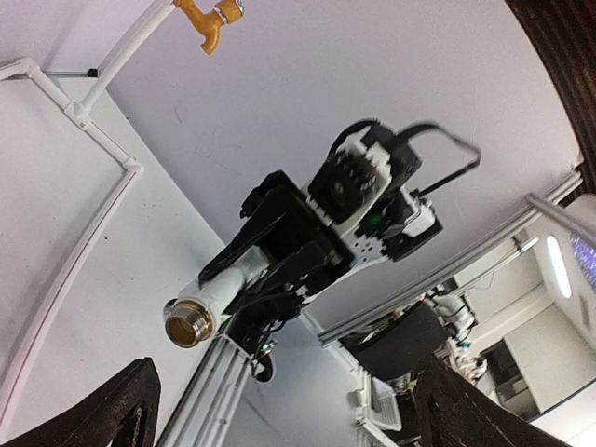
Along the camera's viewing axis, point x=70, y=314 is 37 centimeters out.
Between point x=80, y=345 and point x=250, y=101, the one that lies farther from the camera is point x=250, y=101.
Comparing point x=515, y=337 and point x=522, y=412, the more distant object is point x=515, y=337.
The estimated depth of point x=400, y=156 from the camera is 26 centimeters.
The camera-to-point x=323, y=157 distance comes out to 74 centimeters.
